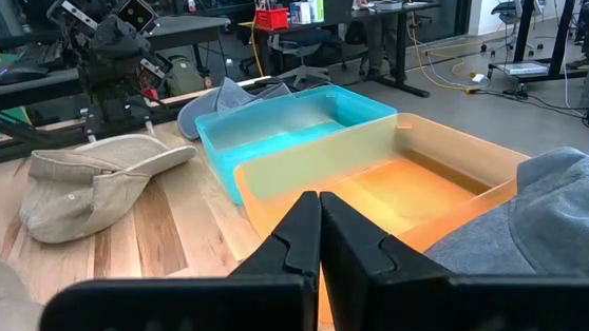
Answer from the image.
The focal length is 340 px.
Which side of the image would the grey fabric at pixel (550, 233) move toward on its way to the tan cap at pixel (88, 180), the left or the right?
Left.
With the tan cap at pixel (88, 180) as the destination, does the grey fabric at pixel (550, 233) travel closer to the camera or farther from the camera?
Farther.
Compared with the orange bin at pixel (423, 176), is the grey fabric at pixel (550, 233) farther from the camera or closer to it?
Closer.
Should the gripper move to the right or to the left in order to line up with the orange bin at pixel (423, 176)?
Right.
Considering only vertical motion in the image, which direction moves the gripper away from the grey fabric at pixel (550, 233)?
Up.
